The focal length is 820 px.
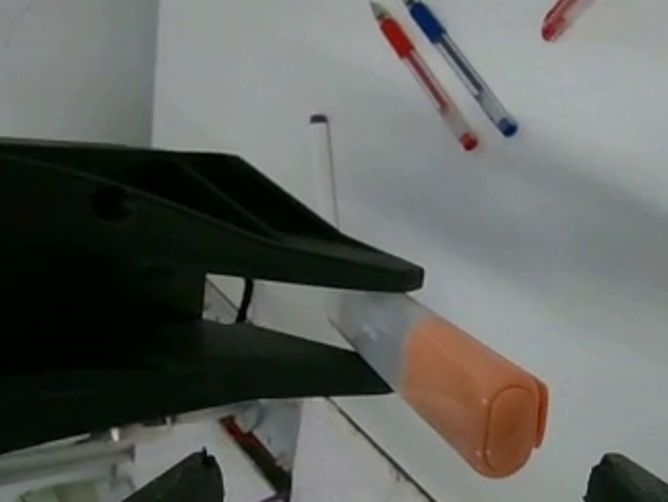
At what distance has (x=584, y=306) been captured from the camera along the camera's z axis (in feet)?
1.362

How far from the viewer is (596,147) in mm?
404

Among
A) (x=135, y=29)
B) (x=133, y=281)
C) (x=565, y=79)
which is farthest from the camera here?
(x=135, y=29)

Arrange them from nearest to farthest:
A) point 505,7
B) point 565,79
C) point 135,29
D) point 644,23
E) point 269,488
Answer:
point 644,23, point 565,79, point 505,7, point 269,488, point 135,29

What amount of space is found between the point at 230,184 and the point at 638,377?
239 millimetres

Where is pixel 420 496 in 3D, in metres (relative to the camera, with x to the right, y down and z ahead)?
(0.059, 0.168, 0.538)

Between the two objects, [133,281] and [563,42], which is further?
[563,42]

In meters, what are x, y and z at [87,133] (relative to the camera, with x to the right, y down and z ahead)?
(-0.271, -0.128, 0.959)

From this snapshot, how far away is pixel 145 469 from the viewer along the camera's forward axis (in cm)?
101.0

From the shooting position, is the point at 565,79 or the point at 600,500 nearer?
the point at 600,500

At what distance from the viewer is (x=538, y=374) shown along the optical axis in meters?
0.444

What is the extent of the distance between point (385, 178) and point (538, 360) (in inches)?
6.92

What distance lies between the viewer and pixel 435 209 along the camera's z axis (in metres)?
0.513

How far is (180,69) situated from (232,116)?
11.7cm

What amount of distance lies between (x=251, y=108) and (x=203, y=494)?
23.64 inches

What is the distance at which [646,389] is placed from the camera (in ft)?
1.255

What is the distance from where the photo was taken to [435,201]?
51.3 cm

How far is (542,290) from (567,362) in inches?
1.67

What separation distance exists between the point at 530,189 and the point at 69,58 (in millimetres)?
632

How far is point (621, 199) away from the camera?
0.392 metres

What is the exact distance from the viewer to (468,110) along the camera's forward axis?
0.484 m

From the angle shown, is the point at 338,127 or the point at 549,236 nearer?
the point at 549,236

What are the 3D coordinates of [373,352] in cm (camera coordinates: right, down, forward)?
(1.0, 2.6, 21.0)
